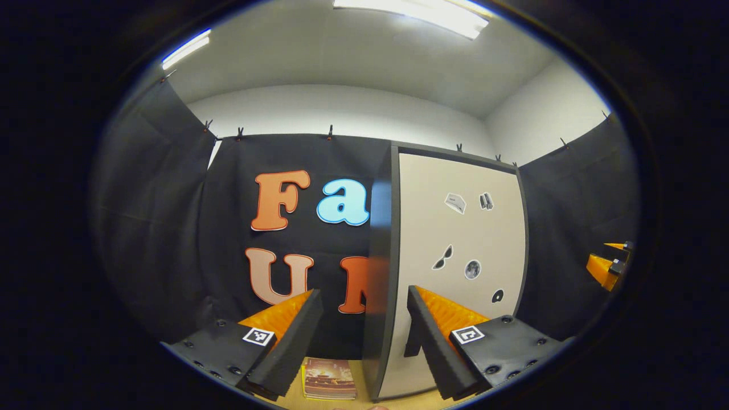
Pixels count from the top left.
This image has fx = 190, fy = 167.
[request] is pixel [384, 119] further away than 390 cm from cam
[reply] No.
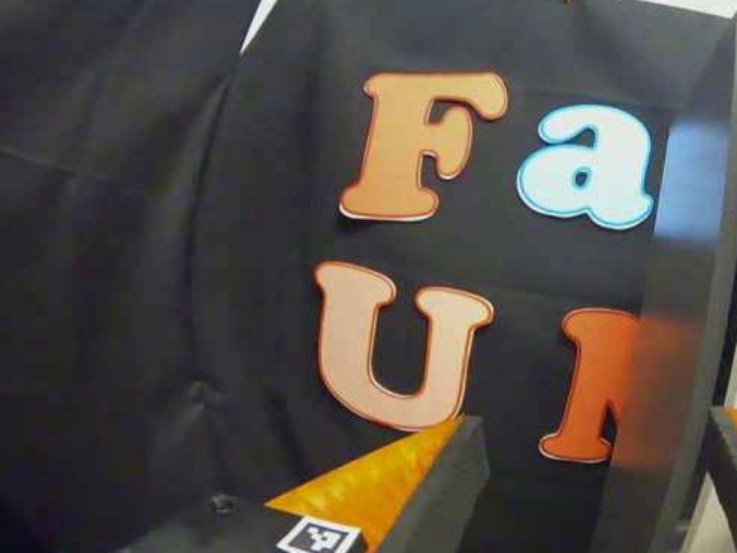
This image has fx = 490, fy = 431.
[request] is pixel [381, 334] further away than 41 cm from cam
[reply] Yes.
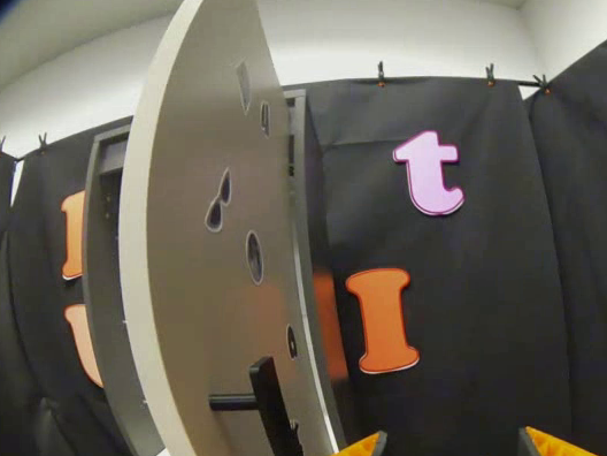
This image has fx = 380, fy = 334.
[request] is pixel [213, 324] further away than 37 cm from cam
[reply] No.
